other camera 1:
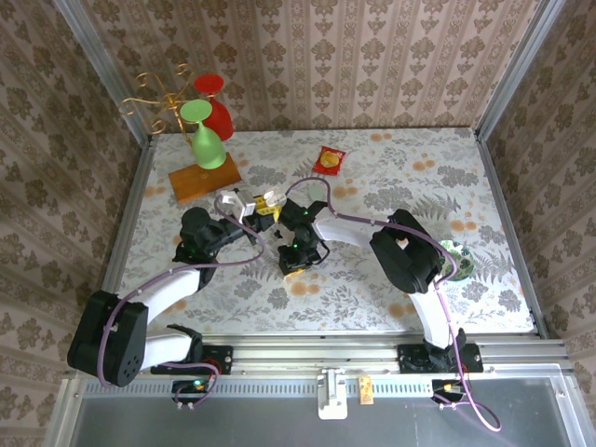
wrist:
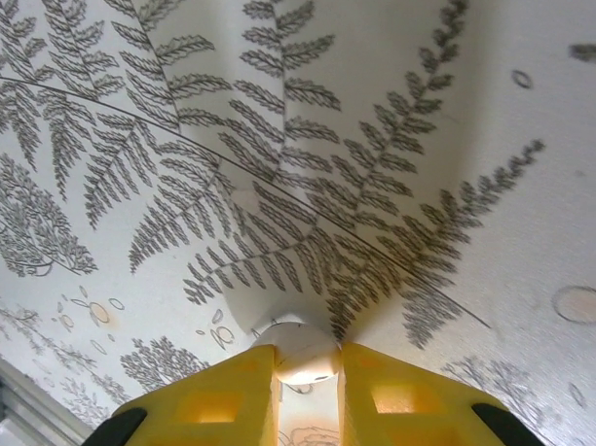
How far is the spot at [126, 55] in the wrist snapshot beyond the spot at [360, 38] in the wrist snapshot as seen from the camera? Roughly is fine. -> ~2cm.
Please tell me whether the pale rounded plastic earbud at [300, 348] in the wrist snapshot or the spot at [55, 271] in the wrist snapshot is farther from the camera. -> The spot at [55, 271] in the wrist snapshot.
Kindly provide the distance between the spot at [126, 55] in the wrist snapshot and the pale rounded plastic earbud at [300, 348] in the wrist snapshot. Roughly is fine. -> ~8cm.
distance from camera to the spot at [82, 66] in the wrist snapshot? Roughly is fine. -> ~9cm.
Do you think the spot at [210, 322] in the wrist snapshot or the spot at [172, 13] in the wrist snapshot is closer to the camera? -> The spot at [172, 13] in the wrist snapshot.
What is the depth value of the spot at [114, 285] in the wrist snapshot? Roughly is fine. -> ~13cm.
